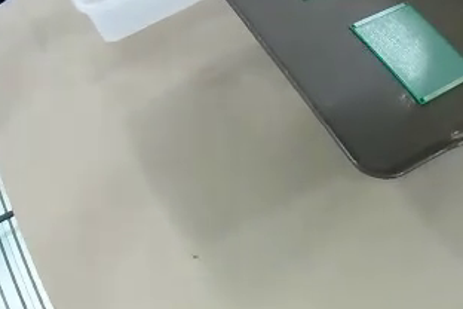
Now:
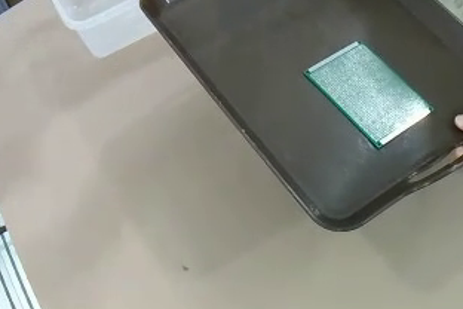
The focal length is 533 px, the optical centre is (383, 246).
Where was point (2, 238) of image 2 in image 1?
[9, 223]
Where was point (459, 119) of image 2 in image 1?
moved
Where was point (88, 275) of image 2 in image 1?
[96, 262]
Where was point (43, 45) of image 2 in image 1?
[54, 28]
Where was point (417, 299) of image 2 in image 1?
[429, 292]
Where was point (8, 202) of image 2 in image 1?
[15, 187]
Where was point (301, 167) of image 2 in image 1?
moved
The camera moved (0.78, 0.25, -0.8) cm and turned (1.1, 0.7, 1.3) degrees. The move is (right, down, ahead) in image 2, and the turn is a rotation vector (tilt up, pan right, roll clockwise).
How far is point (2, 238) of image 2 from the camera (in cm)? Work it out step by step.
In image 1: (9, 223)
Lens distortion: too large to triangulate
Depth ≈ 69.6 cm
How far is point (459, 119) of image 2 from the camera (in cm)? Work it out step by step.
In image 1: it moved, so can't triangulate
Depth ≈ 52.9 cm
